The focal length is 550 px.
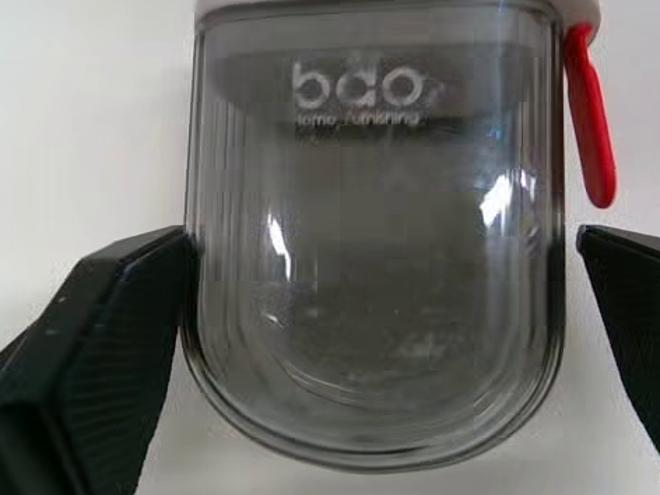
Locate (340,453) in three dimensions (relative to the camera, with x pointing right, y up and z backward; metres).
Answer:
(0.002, -0.033, -0.090)

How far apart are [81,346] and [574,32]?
9.3cm

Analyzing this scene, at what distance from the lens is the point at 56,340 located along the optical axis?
0.062 metres

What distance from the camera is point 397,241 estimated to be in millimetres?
90

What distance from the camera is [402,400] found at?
89 mm

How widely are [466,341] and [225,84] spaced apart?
0.060 meters

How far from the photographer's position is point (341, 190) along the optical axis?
0.092 metres

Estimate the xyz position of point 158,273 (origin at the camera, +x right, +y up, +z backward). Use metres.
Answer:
(-0.026, -0.004, -0.085)

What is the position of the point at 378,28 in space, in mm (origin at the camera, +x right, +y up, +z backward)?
(8, 37, -90)

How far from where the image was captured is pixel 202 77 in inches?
3.87

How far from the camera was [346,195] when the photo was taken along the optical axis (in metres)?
0.092

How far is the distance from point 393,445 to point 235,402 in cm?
2.7

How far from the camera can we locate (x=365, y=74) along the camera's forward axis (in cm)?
9.0

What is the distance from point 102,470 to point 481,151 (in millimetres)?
70

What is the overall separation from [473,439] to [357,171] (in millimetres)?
47

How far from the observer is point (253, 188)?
94 millimetres

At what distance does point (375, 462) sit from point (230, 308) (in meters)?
0.034

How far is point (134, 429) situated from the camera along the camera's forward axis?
0.074 metres
